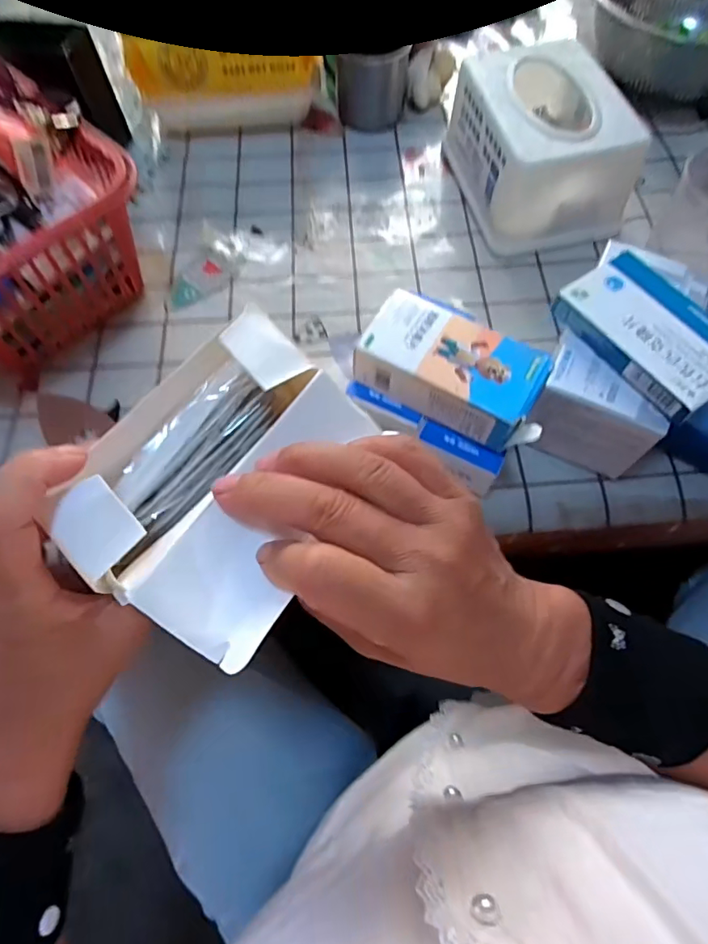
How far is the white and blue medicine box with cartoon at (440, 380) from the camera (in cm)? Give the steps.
Endpoints: (366, 327), (532, 407)
Actual size: about 11.3 cm
Apparent size = sqrt((532 - 366)^2 + (407 - 327)^2) = 184 px
Focal length: about 520 px
Distance = focal length * actual size / apparent size = 520 * 11.3 / 184 = 31.9 cm
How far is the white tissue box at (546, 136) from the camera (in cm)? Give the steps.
Endpoints: (548, 41), (548, 248)
Actual size: about 17.3 cm
Apparent size = 248 - 41 = 207 px
Distance = focal length * actual size / apparent size = 520 * 17.3 / 207 = 43.5 cm
